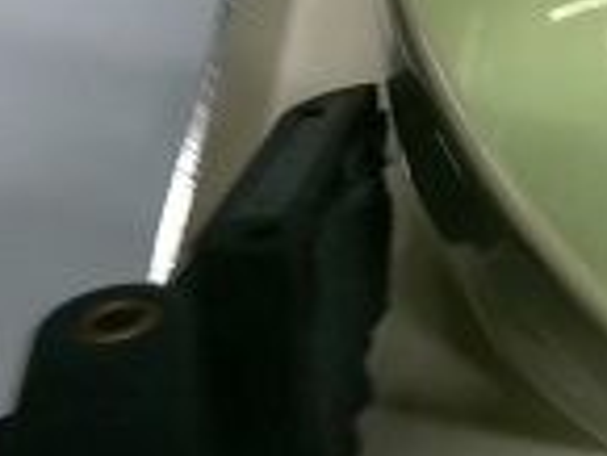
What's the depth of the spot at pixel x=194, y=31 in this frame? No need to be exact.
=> 15 centimetres
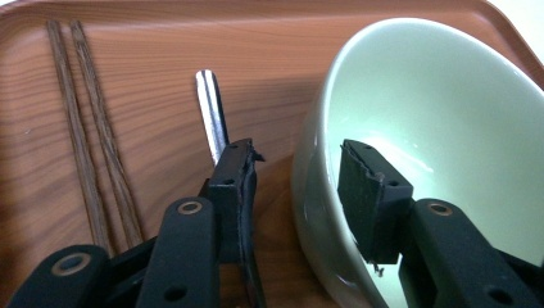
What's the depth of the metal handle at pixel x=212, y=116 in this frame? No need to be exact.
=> 13 centimetres
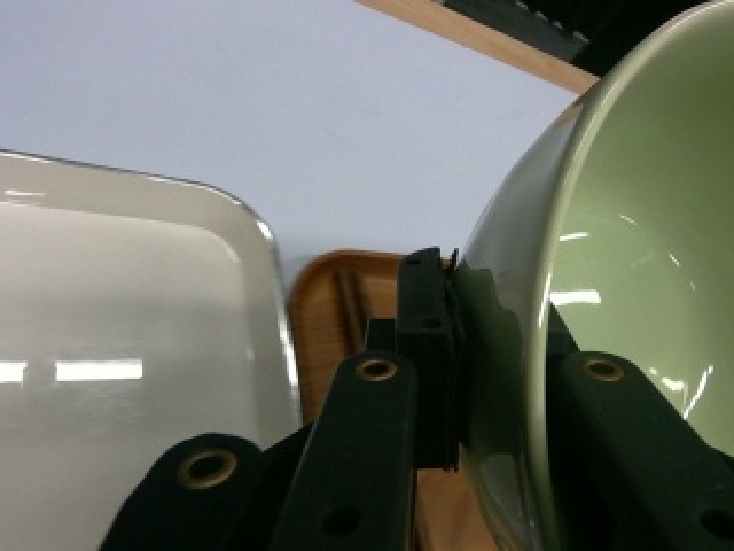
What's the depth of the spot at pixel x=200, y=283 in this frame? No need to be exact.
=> 19 centimetres
